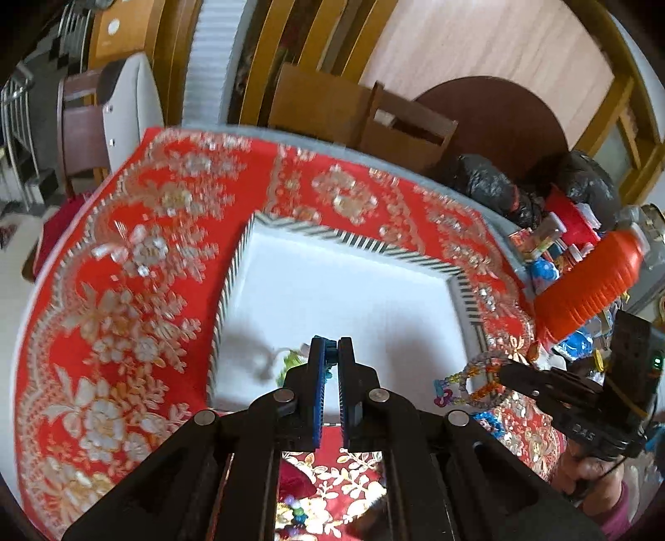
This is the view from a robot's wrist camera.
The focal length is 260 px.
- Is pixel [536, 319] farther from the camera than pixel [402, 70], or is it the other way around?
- pixel [402, 70]
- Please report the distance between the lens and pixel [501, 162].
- 102.9 cm
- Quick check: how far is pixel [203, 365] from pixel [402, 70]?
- 124.4 cm
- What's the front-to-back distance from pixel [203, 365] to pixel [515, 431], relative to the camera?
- 6.0 cm
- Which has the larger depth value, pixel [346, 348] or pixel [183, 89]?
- pixel [183, 89]
